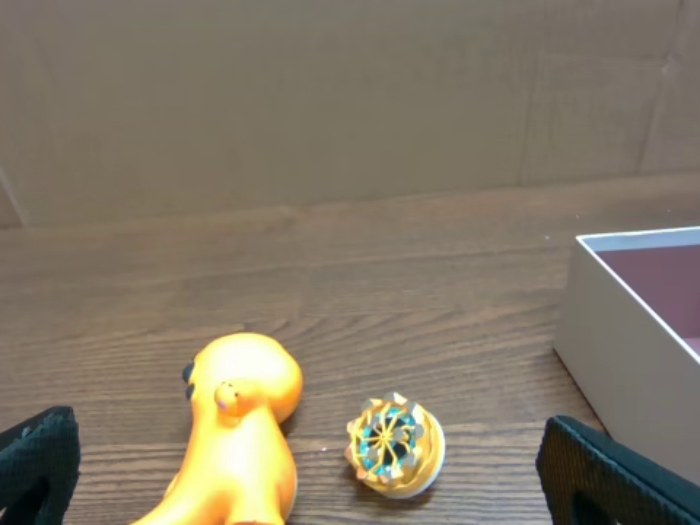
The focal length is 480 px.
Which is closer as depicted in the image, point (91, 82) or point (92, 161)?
point (91, 82)

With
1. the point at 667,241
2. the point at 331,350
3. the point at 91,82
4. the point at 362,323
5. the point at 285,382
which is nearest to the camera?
the point at 285,382

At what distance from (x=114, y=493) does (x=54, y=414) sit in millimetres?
224

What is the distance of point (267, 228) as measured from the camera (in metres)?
0.557

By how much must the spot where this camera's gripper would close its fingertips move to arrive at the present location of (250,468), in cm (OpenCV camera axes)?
(-3.6, 5.8, 11.2)

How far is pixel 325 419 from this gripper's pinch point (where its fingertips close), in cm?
22.2

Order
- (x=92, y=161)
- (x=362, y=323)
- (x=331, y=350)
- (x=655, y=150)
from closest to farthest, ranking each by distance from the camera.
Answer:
(x=331, y=350), (x=362, y=323), (x=92, y=161), (x=655, y=150)

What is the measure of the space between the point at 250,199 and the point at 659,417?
484 millimetres

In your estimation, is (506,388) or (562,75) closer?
(506,388)

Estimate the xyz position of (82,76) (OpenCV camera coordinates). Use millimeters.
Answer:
(-306, -213, 517)

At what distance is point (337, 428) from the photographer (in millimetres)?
299

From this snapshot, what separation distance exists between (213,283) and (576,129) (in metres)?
0.459

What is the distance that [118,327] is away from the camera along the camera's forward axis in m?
0.403

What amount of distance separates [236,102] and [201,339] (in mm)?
295

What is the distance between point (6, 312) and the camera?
0.432 meters

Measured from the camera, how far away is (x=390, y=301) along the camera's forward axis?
0.414m

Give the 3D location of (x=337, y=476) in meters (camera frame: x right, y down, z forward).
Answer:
(-0.007, 0.122, 0.269)

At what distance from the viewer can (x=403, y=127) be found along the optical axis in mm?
569

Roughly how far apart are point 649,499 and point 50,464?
0.097 meters

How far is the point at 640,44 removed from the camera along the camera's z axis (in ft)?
1.768

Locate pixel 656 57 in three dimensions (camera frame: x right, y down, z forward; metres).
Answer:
(0.338, -0.227, 0.547)

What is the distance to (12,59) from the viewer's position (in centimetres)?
50.4

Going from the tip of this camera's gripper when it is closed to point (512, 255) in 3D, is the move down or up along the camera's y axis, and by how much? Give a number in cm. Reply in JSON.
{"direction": "up", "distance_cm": 4.0}

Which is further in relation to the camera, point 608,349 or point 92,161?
point 92,161

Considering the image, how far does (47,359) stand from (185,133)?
0.998 feet

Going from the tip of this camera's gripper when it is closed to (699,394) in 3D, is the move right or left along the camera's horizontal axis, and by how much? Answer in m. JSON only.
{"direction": "right", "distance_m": 0.156}

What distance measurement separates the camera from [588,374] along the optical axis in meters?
0.304
